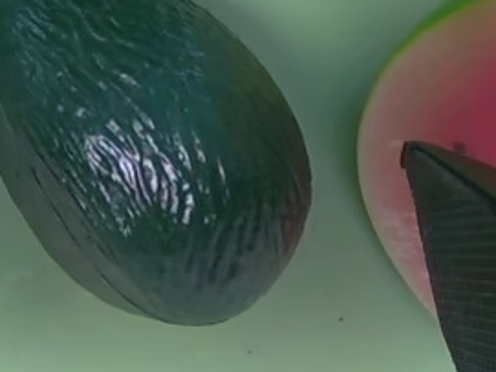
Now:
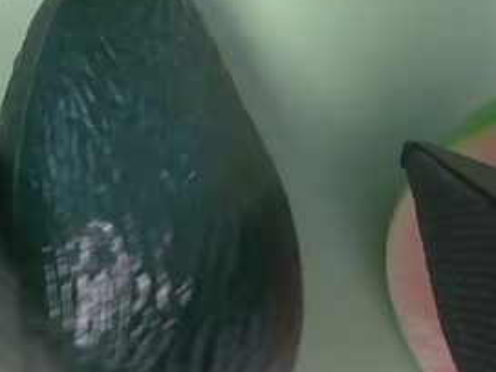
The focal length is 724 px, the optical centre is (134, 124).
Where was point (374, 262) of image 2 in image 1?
[347, 168]
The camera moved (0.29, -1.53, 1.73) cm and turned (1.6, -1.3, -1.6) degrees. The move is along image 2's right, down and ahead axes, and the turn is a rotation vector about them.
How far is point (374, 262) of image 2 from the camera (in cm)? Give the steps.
In image 1: (347, 168)
Lens distortion: small
Corrected for the turn = (347, 168) rotated by (-1.6, 1.3, 1.6) degrees = (364, 195)
Disparity in y = 195 - 262 = -67 px
Pixels from centre = 195 - 124 = 71 px
Depth = (focal length * move down - pixels from centre * move ahead) / disparity = (724 * (-1.53) - 71 * 1.73) / (-67) = (-1107.72 - 122.83) / (-67) = -1230.55 / (-67) = 18.4 cm
